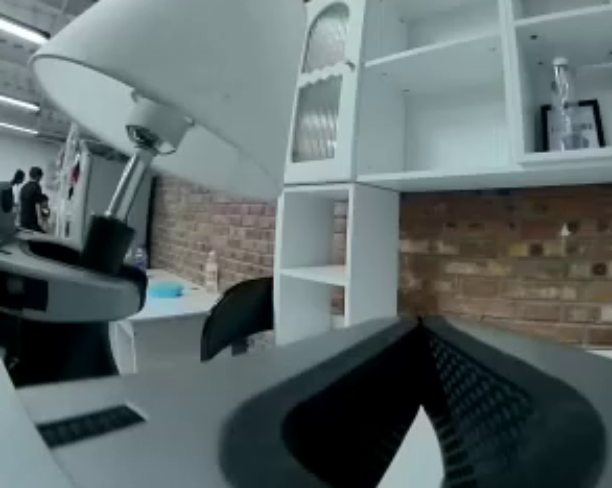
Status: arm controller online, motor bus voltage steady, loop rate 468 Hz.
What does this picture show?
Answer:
A close-up view past grey and black equipment and a large white shade towards white shelving, a brick wall, a table and people in the far background.
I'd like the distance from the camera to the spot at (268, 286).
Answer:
~41.0 inches
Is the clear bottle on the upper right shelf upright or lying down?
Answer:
Upright
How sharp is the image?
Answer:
It is rather soft and grainy, with little fine detail in the background.
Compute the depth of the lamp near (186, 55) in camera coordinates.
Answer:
~6.6 inches
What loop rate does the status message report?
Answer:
468 Hz
